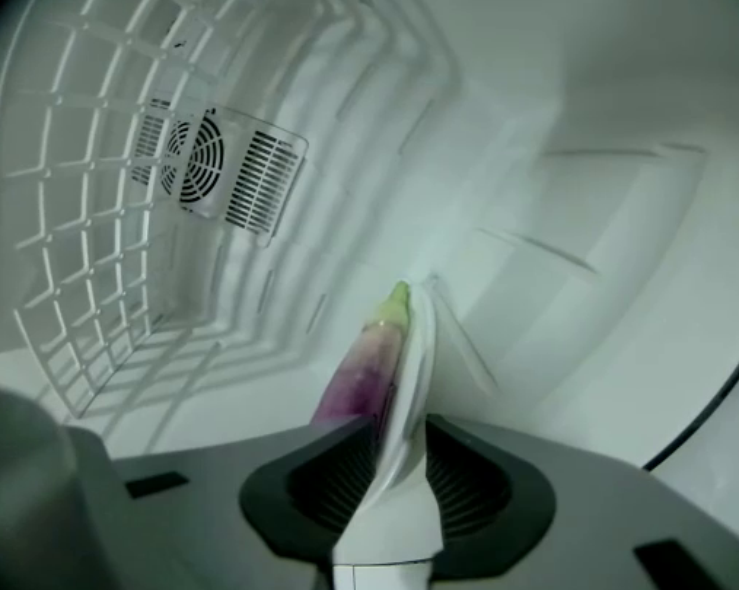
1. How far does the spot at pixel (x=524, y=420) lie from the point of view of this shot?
About 6.6 cm
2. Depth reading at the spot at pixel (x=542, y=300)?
About 8.2 cm
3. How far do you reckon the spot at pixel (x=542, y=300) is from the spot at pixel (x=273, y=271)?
About 22.6 cm
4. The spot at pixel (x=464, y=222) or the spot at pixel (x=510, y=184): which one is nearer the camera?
The spot at pixel (x=510, y=184)
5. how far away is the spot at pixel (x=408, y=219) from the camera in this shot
About 19.2 cm
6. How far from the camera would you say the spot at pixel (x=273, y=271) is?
About 22.1 cm
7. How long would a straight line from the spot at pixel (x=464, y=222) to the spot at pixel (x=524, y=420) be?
About 16.0 cm
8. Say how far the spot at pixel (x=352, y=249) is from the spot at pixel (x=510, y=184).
About 14.6 cm
